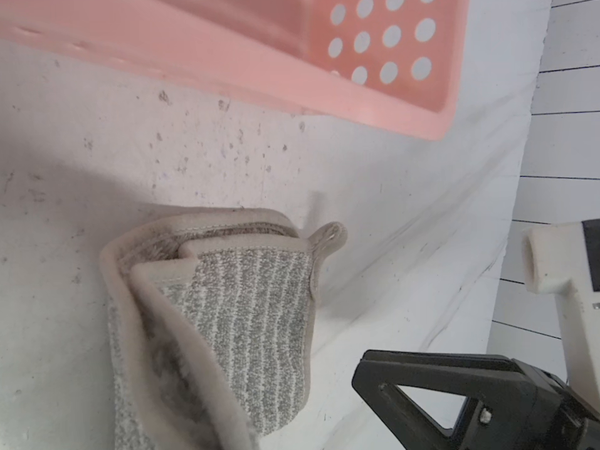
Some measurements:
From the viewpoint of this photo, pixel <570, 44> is 620 mm away.
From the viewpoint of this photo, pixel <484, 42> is 465 mm away.
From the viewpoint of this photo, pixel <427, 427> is 229 mm away.
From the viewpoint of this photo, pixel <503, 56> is 517 mm away.
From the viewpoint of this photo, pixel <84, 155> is 146 mm away.
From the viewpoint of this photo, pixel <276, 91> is 113 mm away.
